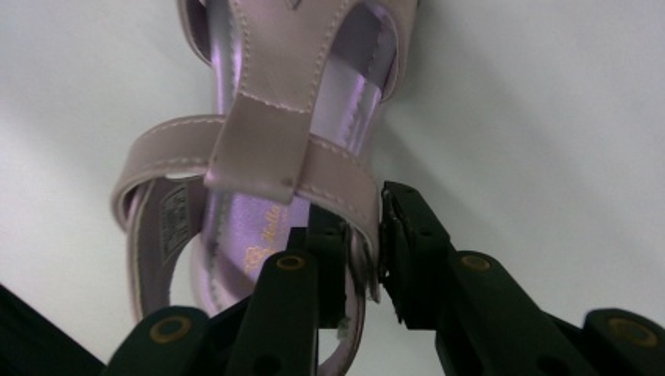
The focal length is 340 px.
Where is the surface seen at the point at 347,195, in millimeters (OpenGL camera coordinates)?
(3, -2, -74)

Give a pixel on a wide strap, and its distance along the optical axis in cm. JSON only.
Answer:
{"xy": [262, 144], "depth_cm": 6.8}

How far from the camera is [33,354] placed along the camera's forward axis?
0.515 ft

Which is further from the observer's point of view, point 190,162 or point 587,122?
point 587,122

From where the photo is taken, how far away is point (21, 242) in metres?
0.140

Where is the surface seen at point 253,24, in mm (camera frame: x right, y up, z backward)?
(-16, 34, -71)

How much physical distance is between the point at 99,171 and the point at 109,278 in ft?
0.149

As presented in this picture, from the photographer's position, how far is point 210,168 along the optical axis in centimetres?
6.5

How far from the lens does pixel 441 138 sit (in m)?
0.131

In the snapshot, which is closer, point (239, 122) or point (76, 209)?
point (239, 122)

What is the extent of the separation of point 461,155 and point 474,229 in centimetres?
3.1

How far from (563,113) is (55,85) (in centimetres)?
19.2

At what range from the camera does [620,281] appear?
0.471 ft

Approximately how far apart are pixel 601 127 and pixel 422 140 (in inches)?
2.73

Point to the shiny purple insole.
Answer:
(236, 227)

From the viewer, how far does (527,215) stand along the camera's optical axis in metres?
0.138

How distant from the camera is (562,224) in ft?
0.454

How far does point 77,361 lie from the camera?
158 mm

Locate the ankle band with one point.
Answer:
(171,144)

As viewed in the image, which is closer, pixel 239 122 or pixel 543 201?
pixel 239 122
